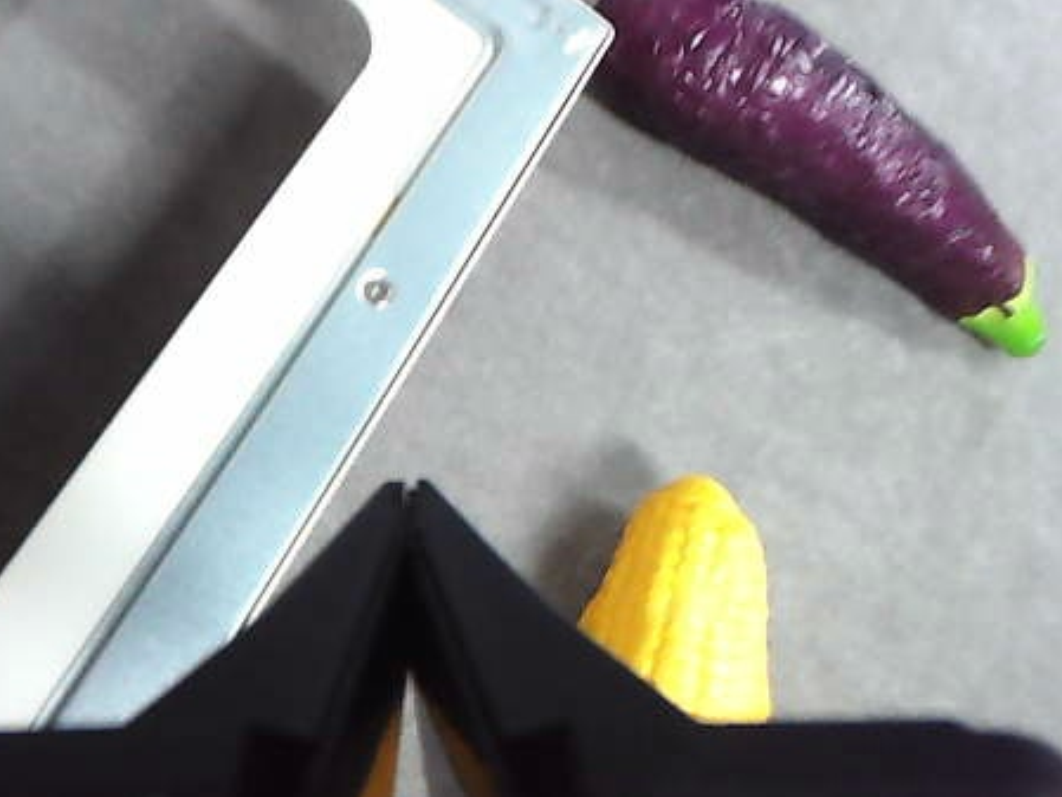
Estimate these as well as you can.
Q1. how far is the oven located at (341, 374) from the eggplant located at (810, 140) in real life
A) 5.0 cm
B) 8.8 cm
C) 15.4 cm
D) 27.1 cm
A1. C

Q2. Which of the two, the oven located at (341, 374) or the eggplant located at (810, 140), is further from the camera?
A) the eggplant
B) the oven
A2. A

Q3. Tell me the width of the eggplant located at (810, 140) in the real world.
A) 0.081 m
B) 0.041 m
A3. B

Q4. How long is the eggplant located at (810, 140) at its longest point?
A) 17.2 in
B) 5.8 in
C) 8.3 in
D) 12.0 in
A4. B

